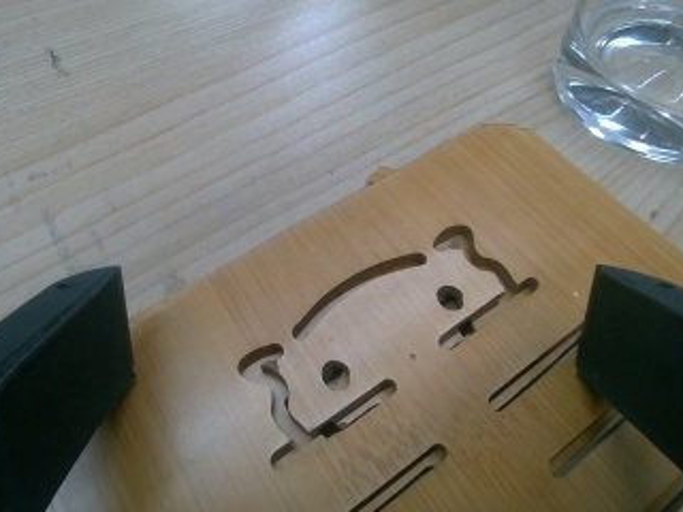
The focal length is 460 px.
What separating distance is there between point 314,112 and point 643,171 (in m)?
0.099

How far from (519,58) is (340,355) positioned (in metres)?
0.130

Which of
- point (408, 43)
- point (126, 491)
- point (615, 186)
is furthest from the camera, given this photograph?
point (408, 43)

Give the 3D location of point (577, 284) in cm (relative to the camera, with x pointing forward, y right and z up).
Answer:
(10.0, 4.9, -0.6)

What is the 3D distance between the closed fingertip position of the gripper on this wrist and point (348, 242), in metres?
0.011

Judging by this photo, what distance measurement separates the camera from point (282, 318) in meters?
0.095

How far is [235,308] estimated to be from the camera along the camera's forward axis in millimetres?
103

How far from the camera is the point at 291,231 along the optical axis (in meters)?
0.117

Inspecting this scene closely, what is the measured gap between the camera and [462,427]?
0.085m

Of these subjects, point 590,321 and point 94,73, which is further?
point 94,73

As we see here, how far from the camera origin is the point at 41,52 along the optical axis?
0.153m

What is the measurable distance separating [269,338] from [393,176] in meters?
0.059

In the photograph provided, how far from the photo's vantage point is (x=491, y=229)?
10.9 centimetres

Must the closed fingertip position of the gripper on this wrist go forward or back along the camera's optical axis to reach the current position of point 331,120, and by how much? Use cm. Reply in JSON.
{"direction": "forward", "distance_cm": 3.0}

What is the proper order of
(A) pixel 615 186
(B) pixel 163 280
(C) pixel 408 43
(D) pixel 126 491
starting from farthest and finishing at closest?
1. (C) pixel 408 43
2. (A) pixel 615 186
3. (B) pixel 163 280
4. (D) pixel 126 491

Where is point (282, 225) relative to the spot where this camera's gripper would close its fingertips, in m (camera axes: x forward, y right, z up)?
(0.010, -0.017, 0.016)

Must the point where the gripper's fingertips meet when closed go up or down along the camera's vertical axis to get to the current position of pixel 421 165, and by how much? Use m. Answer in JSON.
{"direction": "up", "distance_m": 0.032}

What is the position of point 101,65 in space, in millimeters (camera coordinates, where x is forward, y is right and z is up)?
(151, -82, 65)

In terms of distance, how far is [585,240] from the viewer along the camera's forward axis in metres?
0.109

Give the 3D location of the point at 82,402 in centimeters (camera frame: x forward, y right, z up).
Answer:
(6.9, -4.0, -2.3)

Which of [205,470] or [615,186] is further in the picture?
[615,186]

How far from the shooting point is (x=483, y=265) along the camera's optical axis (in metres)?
0.103

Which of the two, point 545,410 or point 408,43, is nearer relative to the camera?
point 545,410

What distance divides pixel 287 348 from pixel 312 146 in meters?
0.070

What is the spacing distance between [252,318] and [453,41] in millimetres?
128

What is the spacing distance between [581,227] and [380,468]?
78mm

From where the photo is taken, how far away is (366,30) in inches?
6.61
